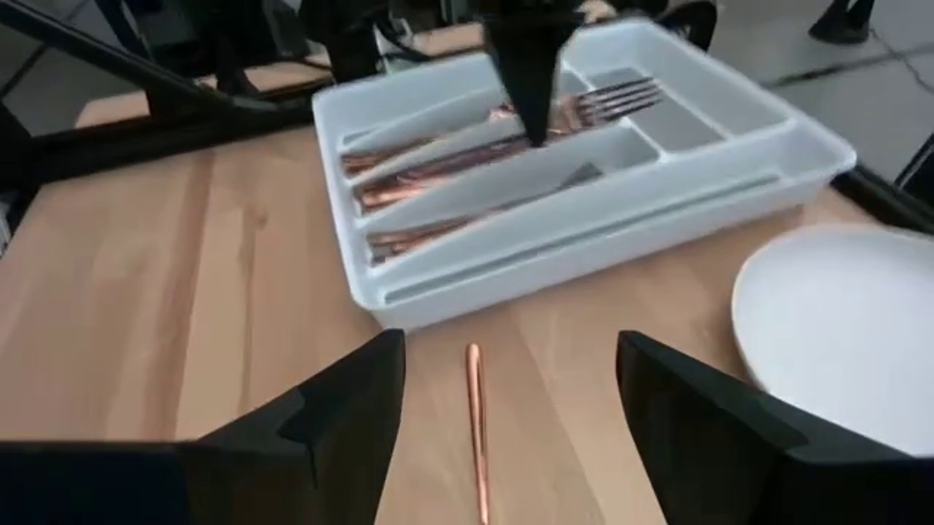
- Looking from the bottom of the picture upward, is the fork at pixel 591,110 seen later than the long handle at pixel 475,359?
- yes
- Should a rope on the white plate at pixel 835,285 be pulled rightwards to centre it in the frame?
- no
